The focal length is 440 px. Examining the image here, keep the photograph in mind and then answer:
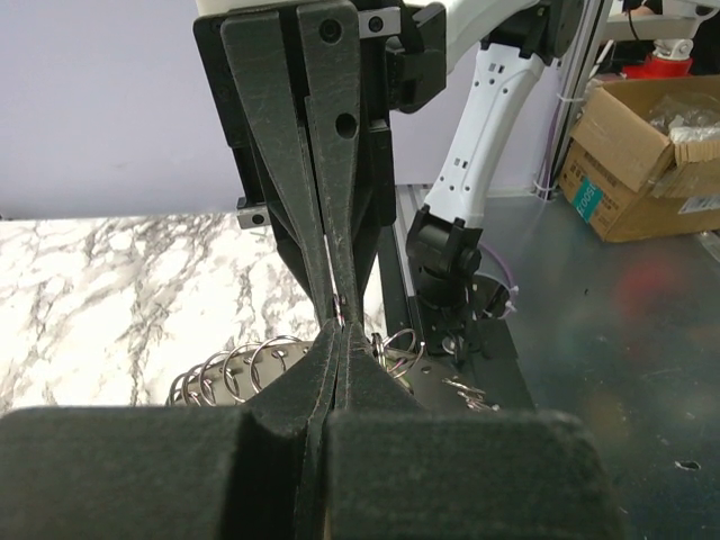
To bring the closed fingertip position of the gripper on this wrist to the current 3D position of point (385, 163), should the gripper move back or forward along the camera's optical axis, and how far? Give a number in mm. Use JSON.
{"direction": "forward", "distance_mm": 51}

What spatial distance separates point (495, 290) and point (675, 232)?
14.03 inches

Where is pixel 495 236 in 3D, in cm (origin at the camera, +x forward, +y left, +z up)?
(74.7, -22.5, 6.5)

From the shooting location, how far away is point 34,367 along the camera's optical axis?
21.73 inches

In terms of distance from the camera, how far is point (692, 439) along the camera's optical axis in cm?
47.6

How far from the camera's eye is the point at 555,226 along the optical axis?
2.515ft

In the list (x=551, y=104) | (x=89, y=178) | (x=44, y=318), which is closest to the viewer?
(x=44, y=318)

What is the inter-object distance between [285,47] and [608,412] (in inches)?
20.46

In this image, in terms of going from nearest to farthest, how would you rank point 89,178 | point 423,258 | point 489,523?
point 489,523 < point 423,258 < point 89,178

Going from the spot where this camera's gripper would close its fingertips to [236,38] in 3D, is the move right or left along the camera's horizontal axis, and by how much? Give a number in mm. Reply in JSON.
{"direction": "left", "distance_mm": 38}

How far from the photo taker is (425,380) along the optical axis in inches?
21.01

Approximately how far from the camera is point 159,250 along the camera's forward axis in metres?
0.726

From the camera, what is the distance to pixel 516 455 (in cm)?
3.1

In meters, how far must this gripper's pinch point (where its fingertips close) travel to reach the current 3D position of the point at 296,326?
0.462

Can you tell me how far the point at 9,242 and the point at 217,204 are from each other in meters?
0.349

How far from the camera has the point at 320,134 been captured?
0.161 m

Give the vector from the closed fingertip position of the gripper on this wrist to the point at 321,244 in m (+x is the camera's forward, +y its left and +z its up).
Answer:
(0.013, 0.009, 0.030)

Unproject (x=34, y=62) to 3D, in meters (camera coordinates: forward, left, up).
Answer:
(0.668, 0.504, 0.326)

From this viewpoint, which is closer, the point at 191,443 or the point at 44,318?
the point at 191,443

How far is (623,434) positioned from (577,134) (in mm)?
493

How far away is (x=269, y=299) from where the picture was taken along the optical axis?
2.100 feet

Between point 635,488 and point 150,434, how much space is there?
1.764 feet

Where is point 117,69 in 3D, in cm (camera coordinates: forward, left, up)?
(68.1, 38.4, 32.2)

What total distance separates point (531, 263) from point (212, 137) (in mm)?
576

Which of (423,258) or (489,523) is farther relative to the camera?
(423,258)

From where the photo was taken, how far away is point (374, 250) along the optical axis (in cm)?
20.5
